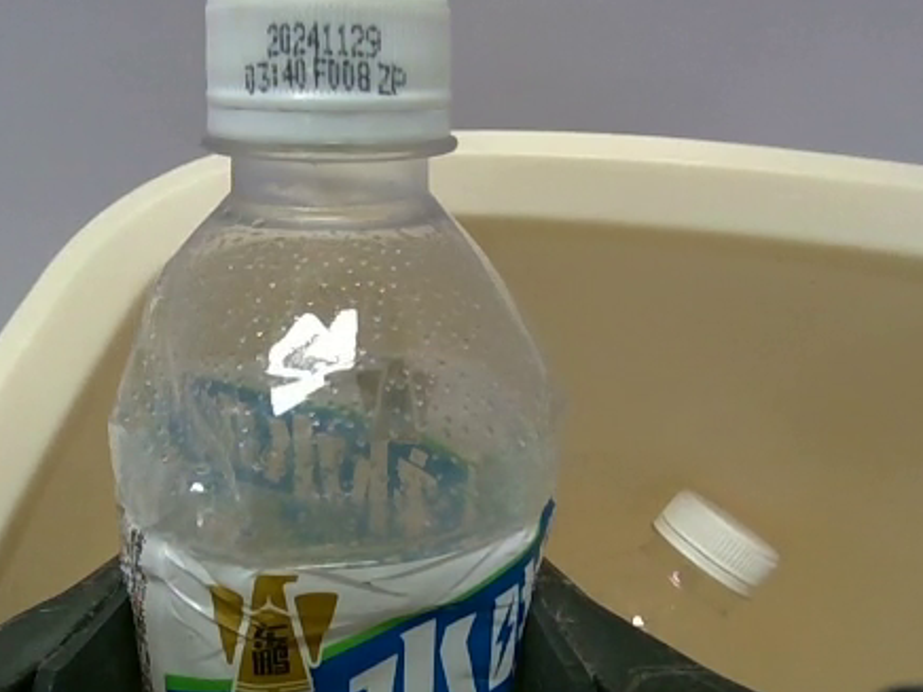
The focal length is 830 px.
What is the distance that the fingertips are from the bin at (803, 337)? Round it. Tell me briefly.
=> That's about 10 cm.
